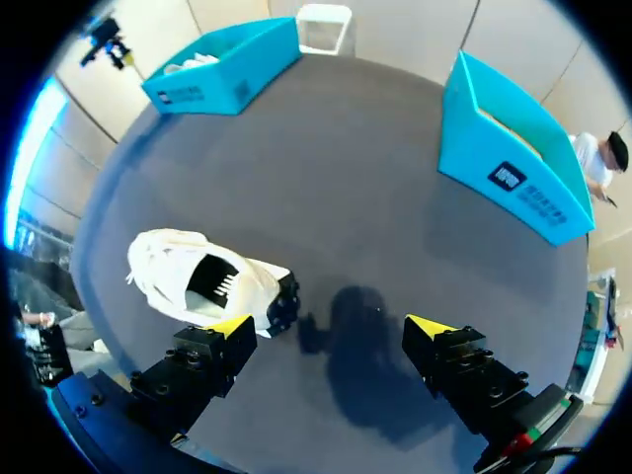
The camera is separated from the spot at column 449, row 182 by 300 millimetres.
The distance of the spot at column 366, row 286 from the spot at column 427, row 169 is about 217 millimetres.
Looking through the camera, the spot at column 366, row 286 is about 262 millimetres away.
The distance between the lens and the spot at column 502, row 271 is 259 millimetres.
Measured from the camera, the spot at column 427, row 169 is 305 millimetres away.
The spot at column 295, row 223 has a depth from the camera of 285 millimetres.
The spot at column 320, row 268 has a depth from the camera of 270 millimetres.
